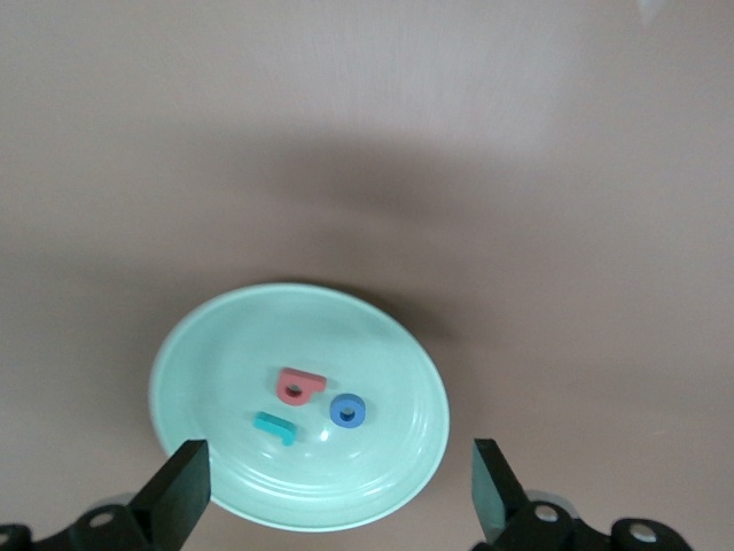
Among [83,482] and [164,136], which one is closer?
[164,136]

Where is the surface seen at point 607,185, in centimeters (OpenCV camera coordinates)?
(13.8, -5.5, 25.7)

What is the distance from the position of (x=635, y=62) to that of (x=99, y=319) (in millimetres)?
366

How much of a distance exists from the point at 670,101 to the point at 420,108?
0.443 feet

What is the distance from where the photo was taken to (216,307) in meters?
0.270

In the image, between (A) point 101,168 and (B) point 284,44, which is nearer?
(B) point 284,44

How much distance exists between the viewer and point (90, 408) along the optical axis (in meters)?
0.334

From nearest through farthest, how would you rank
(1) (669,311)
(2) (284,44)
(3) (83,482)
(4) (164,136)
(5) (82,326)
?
(2) (284,44) < (4) (164,136) < (1) (669,311) < (5) (82,326) < (3) (83,482)

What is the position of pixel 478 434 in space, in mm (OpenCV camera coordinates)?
(79, 113, 324)

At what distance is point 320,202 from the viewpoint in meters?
0.269

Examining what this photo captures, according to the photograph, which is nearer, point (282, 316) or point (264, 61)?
point (264, 61)

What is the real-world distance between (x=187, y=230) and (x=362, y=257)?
0.368ft

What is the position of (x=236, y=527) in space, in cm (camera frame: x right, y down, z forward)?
(-11.3, 20.8, 37.1)

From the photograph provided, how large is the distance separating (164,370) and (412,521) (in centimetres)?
22.8

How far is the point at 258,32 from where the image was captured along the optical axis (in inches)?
9.33

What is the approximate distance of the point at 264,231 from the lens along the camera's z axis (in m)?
0.277

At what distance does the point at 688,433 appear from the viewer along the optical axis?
0.315 meters

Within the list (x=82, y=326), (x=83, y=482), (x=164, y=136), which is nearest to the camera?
(x=164, y=136)

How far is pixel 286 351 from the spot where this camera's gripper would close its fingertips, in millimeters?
143

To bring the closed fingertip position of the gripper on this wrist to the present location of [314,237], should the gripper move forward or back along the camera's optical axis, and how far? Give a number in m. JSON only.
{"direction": "forward", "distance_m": 0.113}

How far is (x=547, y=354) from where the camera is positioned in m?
0.298

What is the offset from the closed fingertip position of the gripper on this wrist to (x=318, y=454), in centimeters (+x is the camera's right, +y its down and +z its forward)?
(-2.8, 6.6, 16.5)

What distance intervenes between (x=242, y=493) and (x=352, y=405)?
115mm

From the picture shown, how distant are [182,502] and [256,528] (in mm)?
285

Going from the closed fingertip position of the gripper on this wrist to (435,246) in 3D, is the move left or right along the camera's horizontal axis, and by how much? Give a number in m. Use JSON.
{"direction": "right", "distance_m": 0.050}

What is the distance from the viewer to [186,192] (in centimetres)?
27.1

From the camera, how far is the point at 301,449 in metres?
0.329
